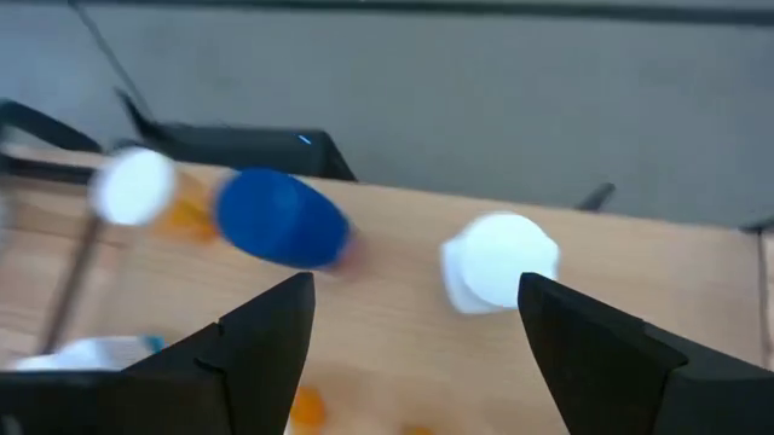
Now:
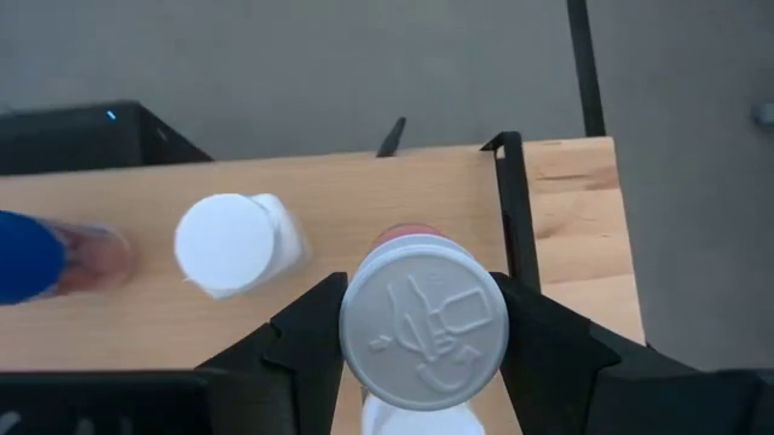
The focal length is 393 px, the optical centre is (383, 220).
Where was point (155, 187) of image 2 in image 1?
[392, 200]
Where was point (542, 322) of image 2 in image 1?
on the gripper
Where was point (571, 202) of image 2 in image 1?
out of view
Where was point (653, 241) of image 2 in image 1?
out of view
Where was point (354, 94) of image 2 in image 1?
[509, 156]
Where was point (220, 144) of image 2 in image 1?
[374, 180]
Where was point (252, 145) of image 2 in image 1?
[401, 187]
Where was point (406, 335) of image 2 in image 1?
out of view
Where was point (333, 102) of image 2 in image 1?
[486, 159]
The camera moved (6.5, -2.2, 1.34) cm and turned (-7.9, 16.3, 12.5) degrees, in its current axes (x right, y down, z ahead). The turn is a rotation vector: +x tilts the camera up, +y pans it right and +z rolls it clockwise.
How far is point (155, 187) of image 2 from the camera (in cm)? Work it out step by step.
Same point in image 1: (392, 200)
Lens distortion: small
With the camera's turn undone = (392, 200) rotated by (7.9, -16.3, -12.5) degrees = (267, 154)
Parallax in x = 267 − 155 = 112 px
Pixels from centre = 267 − 383 = -116 px
Depth = (focal length × move right − pixels from centre × move ahead) ÷ parallax = (393 × 6.5 − (-116) × 1.34) ÷ 112 = (2554.5 − (-155.44)) ÷ 112 = 2709.94 ÷ 112 = 24.2 cm
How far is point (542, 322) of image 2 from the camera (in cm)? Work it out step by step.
Same point in image 1: it moves with the camera, so can't triangulate
Depth by eye ≈ 7.5 cm
